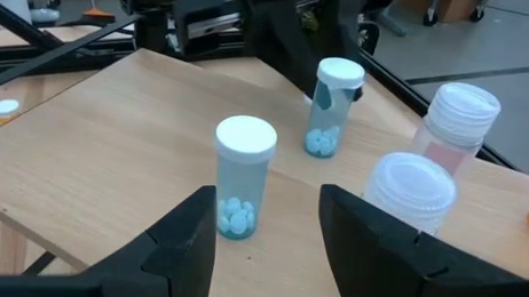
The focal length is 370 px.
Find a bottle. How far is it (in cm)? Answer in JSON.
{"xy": [340, 74], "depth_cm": 20.7}
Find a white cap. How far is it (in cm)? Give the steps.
Location: (246, 137)
Edges: (215, 139), (276, 139)
Size in pixels = 276 - 215 = 61 px
Actual size ≈ 2.5 cm
Depth = focal length · actual size / size in pixels = 370 · 2.5 / 61 = 15.2 cm
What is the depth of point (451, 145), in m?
0.195
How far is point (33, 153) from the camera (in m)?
0.224
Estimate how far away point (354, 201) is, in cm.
9.1
